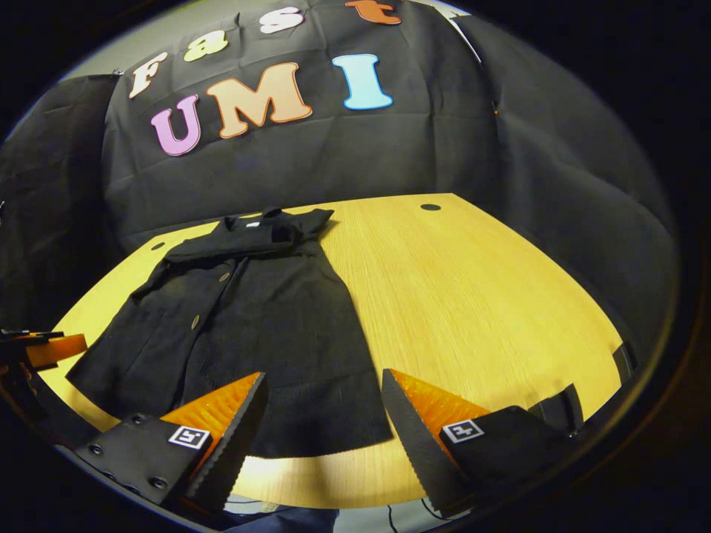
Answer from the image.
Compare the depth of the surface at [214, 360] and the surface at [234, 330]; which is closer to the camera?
surface at [214, 360]

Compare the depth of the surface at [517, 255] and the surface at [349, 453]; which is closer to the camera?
surface at [349, 453]

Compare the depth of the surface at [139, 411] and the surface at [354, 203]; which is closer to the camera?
surface at [139, 411]

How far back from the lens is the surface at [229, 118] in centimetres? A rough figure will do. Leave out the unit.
65

